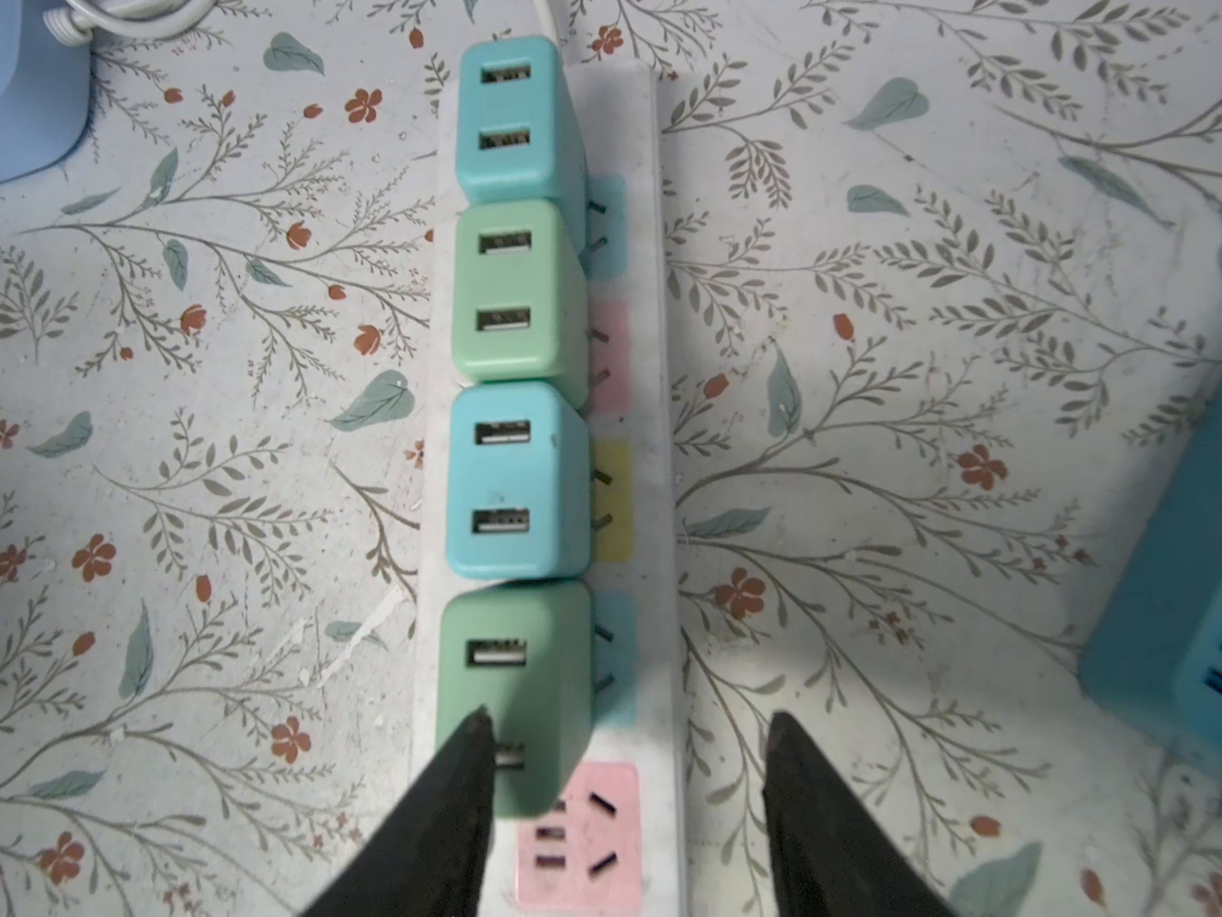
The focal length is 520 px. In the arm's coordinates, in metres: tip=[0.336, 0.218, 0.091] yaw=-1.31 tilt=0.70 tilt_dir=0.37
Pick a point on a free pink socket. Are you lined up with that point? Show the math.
Free pink socket: at (580, 834)
Spot straight below the gripper: (642, 684)
Gap right in the picture: about -0.018 m
Gap up in the picture: about -0.036 m
Picture right, in the arm's axes = (cos(yaw), sin(yaw)) = (cos(-1.31), sin(-1.31)) = (0.258, -0.966)
Picture up, in the arm's axes = (-sin(yaw), cos(yaw)) = (0.966, 0.258)
Move = gap right * picture right + gap up * picture up = -0.018 * (0.258, -0.966) + (-0.036) * (0.966, 0.258) = (-0.039, 0.008) m
Goal = tip + move = (0.336, 0.218) + (-0.039, 0.008) = (0.297, 0.226) m
Length of the move = sqrt((-0.039)^2 + 0.008^2) = 0.040 m
Lined up (within 0.02 m)? 0.040 >= 0.02, so no
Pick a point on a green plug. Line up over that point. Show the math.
Green plug: at (511, 667)
Spot straight below the gripper: (642, 684)
Gap right in the picture: about -0.024 m
Gap up in the picture: about 0.011 m
Picture right, in the arm's axes = (cos(yaw), sin(yaw)) = (cos(-1.31), sin(-1.31)) = (0.258, -0.966)
Picture up, in the arm's axes = (-sin(yaw), cos(yaw)) = (0.966, 0.258)
Move = gap right * picture right + gap up * picture up = -0.024 * (0.258, -0.966) + 0.011 * (0.966, 0.258) = (0.004, 0.026) m
Goal = tip + move = (0.336, 0.218) + (0.004, 0.026) = (0.340, 0.244) m
Length of the move = sqrt(0.004^2 + 0.026^2) = 0.026 m
Lined up already (within 0.02 m)? 0.026 >= 0.02, so no
